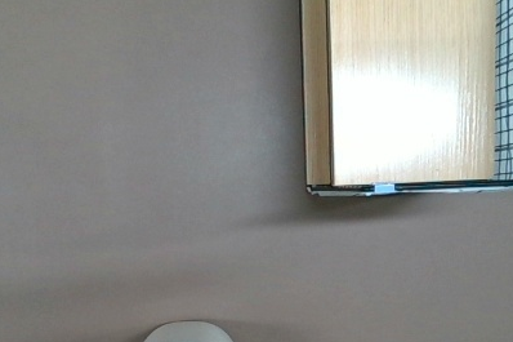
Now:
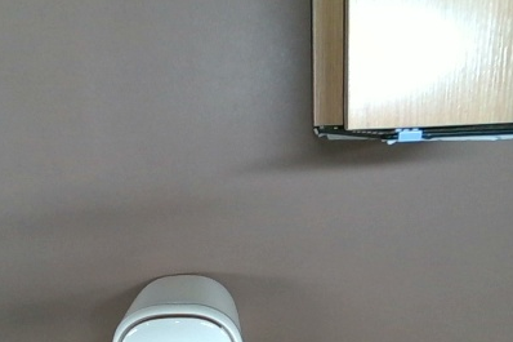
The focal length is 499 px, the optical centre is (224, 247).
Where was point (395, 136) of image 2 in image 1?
[371, 188]
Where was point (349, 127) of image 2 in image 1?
[335, 183]
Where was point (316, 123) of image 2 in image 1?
[309, 182]
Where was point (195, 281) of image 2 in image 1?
[198, 327]
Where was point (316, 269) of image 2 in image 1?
[311, 315]
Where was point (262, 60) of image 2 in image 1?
[259, 127]
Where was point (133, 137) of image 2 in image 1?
[144, 194]
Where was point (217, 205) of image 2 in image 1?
[219, 256]
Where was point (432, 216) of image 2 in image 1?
[418, 266]
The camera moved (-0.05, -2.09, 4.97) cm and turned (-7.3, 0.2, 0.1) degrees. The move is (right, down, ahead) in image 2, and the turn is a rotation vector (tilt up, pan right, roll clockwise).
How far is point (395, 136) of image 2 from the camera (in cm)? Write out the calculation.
Same point in image 1: (371, 188)
Lens distortion: small
Corrected for the turn = (371, 188) rotated by (7.3, -0.2, -0.1) degrees = (372, 122)
Shift in x = 372 − 395 = -23 px
Pixels from centre = 372 − 224 = 148 px
Depth = (focal length × move right − pixels from centre × move ahead) ÷ shift = (499 × (-0.05) − 148 × 4.97) ÷ (-23) = (-24.95 − 735.56) ÷ (-23) = -760.51 ÷ (-23) = 33.1 cm
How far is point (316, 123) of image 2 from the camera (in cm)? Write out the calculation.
Same point in image 1: (309, 182)
Lens distortion: small
Corrected for the turn = (309, 182) rotated by (7.3, -0.2, -0.1) degrees = (309, 116)
Shift in x = 309 − 316 = -7 px, too small to triangulate
Estimated depth ≈ 56.5 cm
